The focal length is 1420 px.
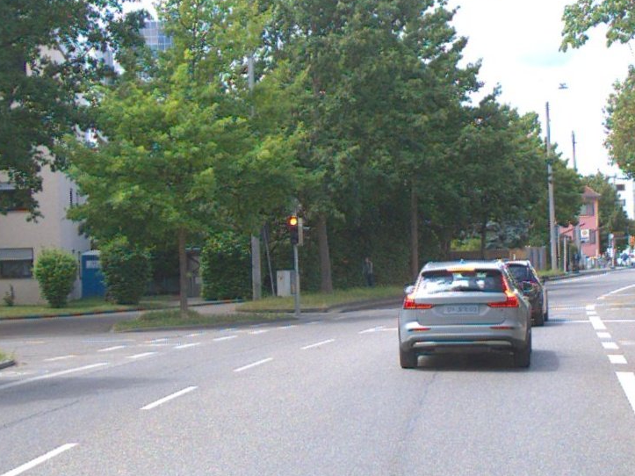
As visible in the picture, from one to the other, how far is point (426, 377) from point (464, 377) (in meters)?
0.50

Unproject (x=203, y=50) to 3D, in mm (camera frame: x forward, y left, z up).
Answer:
(45586, 3625, 5694)

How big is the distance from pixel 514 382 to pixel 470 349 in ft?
6.67

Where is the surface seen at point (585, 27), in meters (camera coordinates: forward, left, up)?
(19.67, -3.73, 2.79)

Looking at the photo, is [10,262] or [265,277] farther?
[265,277]

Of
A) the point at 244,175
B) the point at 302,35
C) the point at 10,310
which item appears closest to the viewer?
the point at 244,175

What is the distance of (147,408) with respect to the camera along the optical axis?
1551 cm

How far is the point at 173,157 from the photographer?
4135cm

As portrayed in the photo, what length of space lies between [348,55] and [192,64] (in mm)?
10399

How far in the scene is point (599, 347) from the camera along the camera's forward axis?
23.6 metres

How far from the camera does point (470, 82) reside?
222ft

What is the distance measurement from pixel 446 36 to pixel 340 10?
1304 cm

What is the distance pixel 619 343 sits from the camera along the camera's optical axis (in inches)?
964

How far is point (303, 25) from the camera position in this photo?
55.6 m

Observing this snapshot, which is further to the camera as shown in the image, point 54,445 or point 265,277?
point 265,277

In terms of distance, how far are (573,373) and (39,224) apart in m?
44.9

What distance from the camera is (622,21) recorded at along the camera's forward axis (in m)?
19.7

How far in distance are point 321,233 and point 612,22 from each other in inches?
1471

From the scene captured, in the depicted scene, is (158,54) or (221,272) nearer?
(158,54)

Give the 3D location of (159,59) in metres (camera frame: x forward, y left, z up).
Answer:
(45.68, 5.05, 5.44)

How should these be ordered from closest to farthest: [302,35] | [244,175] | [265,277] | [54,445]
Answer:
[54,445], [244,175], [302,35], [265,277]

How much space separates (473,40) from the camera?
68.1 metres

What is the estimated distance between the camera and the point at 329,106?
52.8 metres
